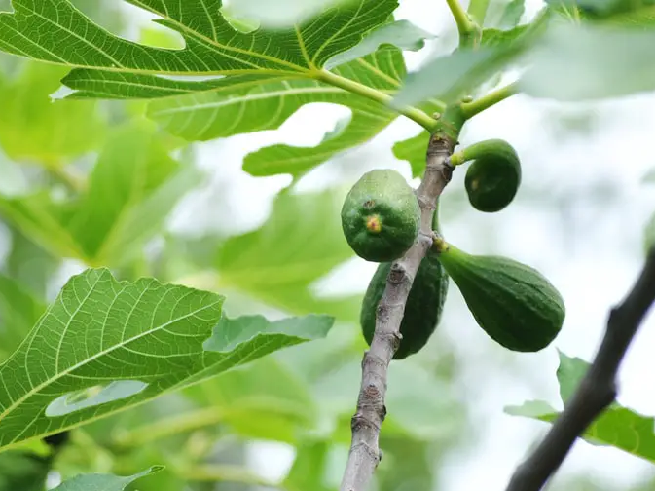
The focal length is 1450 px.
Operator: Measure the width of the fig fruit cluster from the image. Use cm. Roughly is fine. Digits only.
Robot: 9
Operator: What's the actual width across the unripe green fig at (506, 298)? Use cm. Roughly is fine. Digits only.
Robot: 3
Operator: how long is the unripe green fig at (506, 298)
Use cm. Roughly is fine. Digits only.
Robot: 6
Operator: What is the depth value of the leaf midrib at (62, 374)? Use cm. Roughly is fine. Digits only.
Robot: 54
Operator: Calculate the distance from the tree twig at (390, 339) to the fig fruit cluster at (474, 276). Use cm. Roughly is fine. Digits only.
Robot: 7
